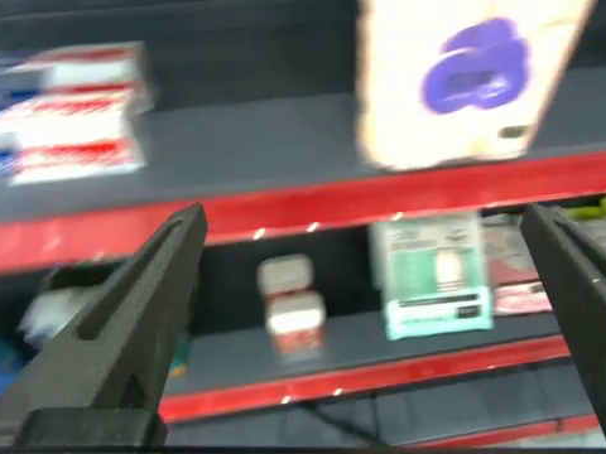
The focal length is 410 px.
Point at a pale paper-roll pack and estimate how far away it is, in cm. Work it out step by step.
Pixel: (463, 58)
Endpoints: (357, 85), (556, 85)
Size in pixels = 556 − 357 = 199 px
Actual size ≈ 14.9 cm
Depth = focal length × actual size ÷ size in pixels = 410 × 14.9 ÷ 199 = 30.7 cm
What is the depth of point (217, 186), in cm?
33.3
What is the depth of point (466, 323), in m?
0.66
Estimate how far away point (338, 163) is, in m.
0.35
